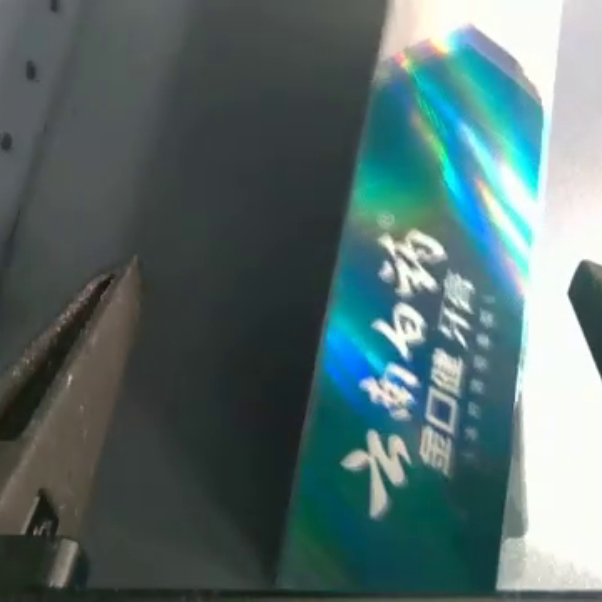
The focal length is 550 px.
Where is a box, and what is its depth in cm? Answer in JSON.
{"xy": [432, 352], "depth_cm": 10.2}
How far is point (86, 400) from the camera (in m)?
0.096
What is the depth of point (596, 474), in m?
0.138
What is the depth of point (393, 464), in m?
0.099
